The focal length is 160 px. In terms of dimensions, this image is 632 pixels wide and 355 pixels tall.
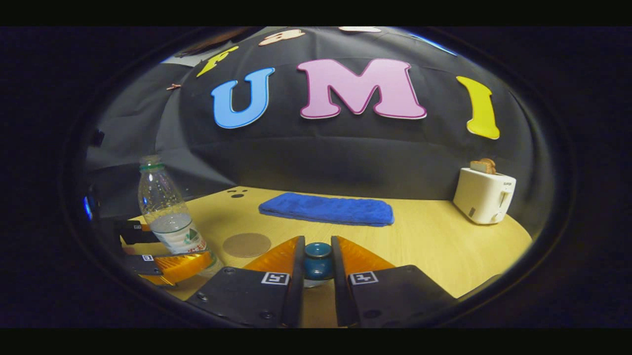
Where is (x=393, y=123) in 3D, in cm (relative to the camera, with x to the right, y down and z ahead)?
(23.3, -20.4, 41.0)

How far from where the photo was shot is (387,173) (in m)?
0.480

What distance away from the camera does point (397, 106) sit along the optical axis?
1.253ft

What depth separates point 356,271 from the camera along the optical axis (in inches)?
3.19

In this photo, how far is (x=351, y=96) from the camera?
417mm

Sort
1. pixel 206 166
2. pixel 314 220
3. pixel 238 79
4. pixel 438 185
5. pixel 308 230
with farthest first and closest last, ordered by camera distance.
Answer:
pixel 206 166, pixel 238 79, pixel 438 185, pixel 314 220, pixel 308 230

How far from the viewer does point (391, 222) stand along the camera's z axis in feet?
1.099

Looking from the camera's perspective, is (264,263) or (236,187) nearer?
(264,263)

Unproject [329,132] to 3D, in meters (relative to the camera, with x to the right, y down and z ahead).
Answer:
(0.039, -0.180, 0.487)

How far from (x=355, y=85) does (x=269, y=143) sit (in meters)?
0.391

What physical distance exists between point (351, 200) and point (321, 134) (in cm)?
26.3

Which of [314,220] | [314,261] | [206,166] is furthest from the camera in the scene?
[206,166]

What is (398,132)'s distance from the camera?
1.366 feet

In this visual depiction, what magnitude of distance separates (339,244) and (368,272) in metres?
0.055

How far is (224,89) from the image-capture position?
0.529m

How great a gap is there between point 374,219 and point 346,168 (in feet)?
0.763

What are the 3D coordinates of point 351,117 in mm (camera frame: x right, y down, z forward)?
(107, -227, 445)

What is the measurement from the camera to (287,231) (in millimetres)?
339

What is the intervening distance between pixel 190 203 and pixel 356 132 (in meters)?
0.729

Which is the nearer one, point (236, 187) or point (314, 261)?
point (314, 261)

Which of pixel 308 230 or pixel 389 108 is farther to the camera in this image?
pixel 389 108

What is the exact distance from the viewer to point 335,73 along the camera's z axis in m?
0.404

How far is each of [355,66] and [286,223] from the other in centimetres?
59.6
